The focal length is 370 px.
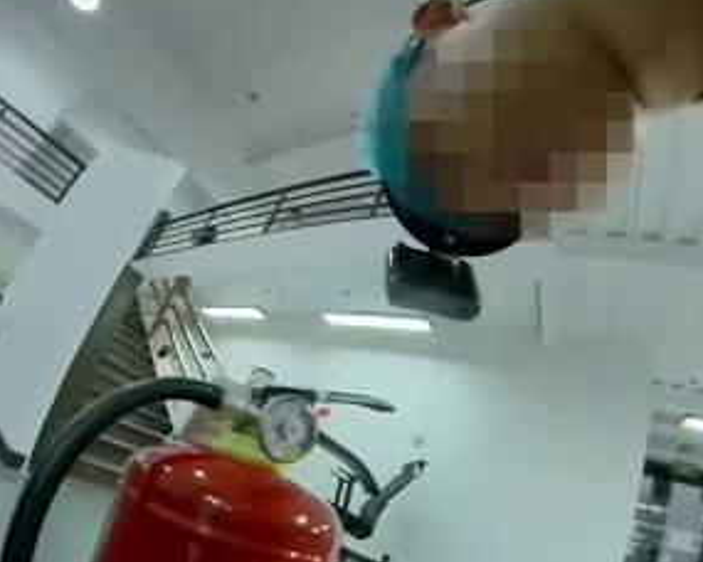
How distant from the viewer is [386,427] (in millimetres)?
3241

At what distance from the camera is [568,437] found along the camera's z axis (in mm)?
2567

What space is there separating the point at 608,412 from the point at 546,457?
0.618 metres

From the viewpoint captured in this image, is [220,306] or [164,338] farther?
[220,306]

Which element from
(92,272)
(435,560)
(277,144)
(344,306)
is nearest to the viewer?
(92,272)

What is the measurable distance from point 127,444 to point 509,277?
2.856m

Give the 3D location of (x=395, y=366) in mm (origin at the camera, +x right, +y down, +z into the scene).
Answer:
(448, 819, 3623)

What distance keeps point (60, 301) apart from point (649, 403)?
4.251 metres

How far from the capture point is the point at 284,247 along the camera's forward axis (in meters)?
3.581

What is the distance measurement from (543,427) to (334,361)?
2189 mm

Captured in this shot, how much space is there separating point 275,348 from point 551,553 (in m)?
3.600

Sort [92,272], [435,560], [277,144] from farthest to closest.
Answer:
[277,144], [435,560], [92,272]

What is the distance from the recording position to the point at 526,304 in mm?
3101

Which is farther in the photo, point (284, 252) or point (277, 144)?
point (277, 144)

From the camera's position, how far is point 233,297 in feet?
15.168

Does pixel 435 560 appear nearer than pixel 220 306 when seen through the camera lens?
Yes

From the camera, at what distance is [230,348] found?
4815mm

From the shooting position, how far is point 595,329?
9.584 ft

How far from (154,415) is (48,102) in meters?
4.870

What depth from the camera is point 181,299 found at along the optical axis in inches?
159.76

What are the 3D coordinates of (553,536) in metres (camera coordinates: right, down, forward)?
(1.557, 1.726, 2.138)

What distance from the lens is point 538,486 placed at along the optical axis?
241.4cm

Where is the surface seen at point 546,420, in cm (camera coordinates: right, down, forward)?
(160.4, 102.7, 272.2)
